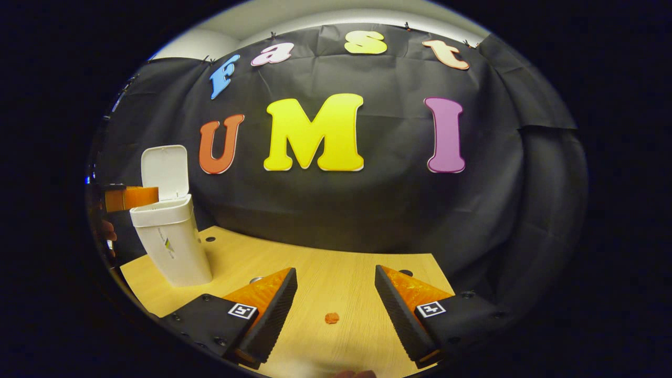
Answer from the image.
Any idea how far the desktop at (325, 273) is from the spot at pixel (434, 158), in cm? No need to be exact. 54 cm
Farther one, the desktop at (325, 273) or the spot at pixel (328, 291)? the desktop at (325, 273)
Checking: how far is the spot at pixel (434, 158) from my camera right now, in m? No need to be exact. 0.45 m
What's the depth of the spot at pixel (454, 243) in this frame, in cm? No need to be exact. 52 cm
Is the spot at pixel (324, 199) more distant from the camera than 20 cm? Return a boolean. true
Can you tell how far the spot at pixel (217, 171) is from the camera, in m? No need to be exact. 0.59 m
